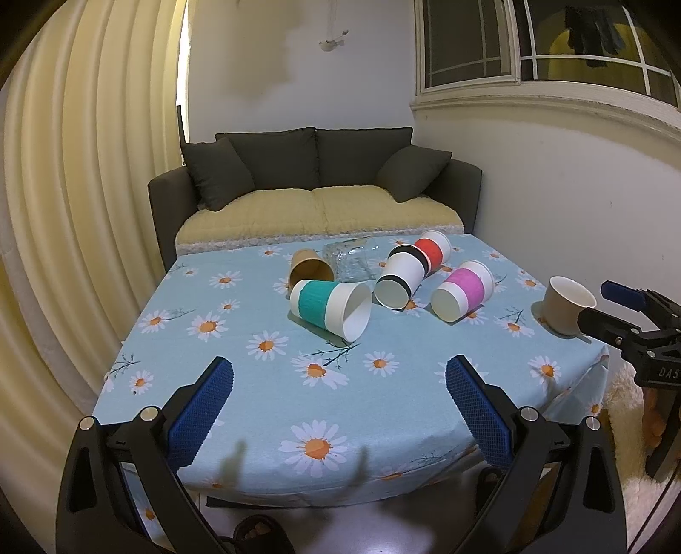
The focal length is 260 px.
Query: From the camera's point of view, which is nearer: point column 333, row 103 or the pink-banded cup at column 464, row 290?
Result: Looking at point column 333, row 103 and the pink-banded cup at column 464, row 290, what sits nearer the lens is the pink-banded cup at column 464, row 290.
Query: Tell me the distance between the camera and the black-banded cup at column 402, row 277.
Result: From the lens, the black-banded cup at column 402, row 277 is about 37.3 cm away.
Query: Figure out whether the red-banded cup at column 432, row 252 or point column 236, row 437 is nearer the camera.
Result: Checking point column 236, row 437 against the red-banded cup at column 432, row 252, the one with less depth is point column 236, row 437.
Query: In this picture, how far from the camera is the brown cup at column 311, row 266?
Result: The photo places the brown cup at column 311, row 266 at a depth of 39.8 cm.
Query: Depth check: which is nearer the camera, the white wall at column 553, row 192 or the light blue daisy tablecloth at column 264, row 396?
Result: In this photo, of the white wall at column 553, row 192 and the light blue daisy tablecloth at column 264, row 396, the one closer to the camera is the light blue daisy tablecloth.
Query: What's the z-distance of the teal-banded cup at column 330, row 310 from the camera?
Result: Seen from the camera, the teal-banded cup at column 330, row 310 lies at a depth of 30.6 cm.
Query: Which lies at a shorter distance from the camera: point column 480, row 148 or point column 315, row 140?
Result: Comparing how far point column 480, row 148 and point column 315, row 140 are from the camera, the nearer is point column 480, row 148.
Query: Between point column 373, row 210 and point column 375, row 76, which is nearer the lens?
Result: Between point column 375, row 76 and point column 373, row 210, the lens is nearest to point column 373, row 210.
